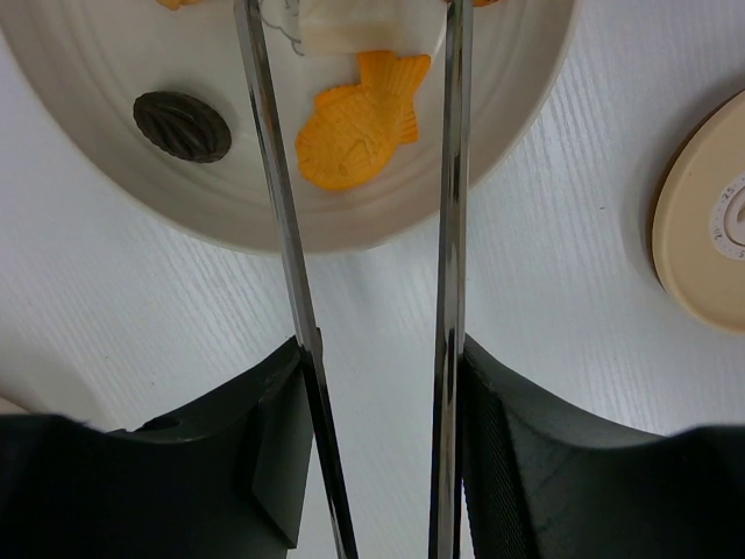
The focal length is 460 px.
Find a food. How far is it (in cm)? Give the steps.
Location: (357, 125)
Edge pixels: (306, 178), (427, 57)
Apparent size = sqrt((427 - 306)**2 + (178 - 57)**2) = 171 px
True size ~ 6.4 cm
Distance from the camera = focal length * true size / apparent size = 460 * 6.4 / 171 = 17.2 cm
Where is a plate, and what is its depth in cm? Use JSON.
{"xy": [89, 55], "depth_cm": 17.0}
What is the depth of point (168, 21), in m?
0.169
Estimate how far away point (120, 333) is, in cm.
22.6
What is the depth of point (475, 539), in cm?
10.6
